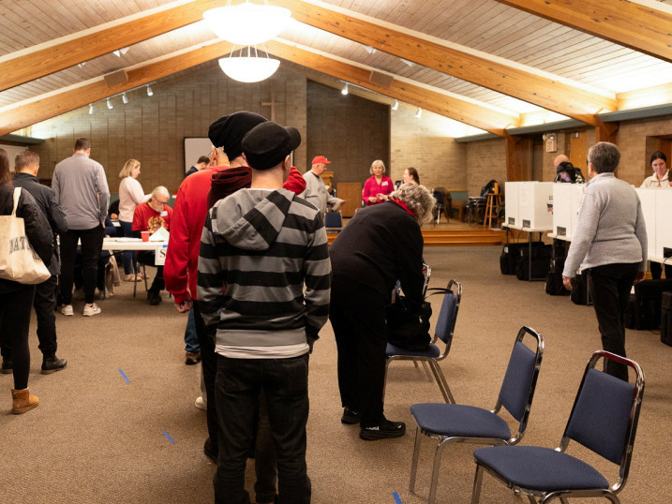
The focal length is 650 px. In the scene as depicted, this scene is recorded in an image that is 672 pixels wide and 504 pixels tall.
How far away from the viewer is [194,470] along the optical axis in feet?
10.3

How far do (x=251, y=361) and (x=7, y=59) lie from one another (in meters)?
8.36

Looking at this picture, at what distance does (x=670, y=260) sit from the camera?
5.92 metres

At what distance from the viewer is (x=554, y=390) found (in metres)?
4.55

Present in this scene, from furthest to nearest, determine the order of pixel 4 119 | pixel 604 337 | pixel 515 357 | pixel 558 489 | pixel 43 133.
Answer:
pixel 43 133
pixel 4 119
pixel 604 337
pixel 515 357
pixel 558 489

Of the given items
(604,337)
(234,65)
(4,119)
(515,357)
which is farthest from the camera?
(4,119)

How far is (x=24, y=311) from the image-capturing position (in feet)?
11.5

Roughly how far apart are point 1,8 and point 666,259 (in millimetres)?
7248

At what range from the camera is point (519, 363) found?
284 cm

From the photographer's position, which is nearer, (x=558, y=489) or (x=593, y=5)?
(x=558, y=489)

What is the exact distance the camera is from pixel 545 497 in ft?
7.15

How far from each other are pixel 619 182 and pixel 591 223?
31 cm

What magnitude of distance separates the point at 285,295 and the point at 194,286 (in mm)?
910

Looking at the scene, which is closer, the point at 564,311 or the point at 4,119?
the point at 564,311

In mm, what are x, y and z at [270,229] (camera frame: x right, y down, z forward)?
(-215, -75, 2060)

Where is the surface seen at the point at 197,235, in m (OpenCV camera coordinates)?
(-0.63, -0.08, 2.89)

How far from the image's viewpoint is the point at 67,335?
564 cm

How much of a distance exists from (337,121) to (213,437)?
1473 centimetres

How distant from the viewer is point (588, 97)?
10188mm

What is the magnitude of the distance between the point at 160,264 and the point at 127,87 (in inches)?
280

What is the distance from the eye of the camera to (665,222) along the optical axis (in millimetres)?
6057

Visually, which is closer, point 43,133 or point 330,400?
point 330,400

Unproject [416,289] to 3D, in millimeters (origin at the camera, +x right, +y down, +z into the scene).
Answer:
(407, 193, 3491)
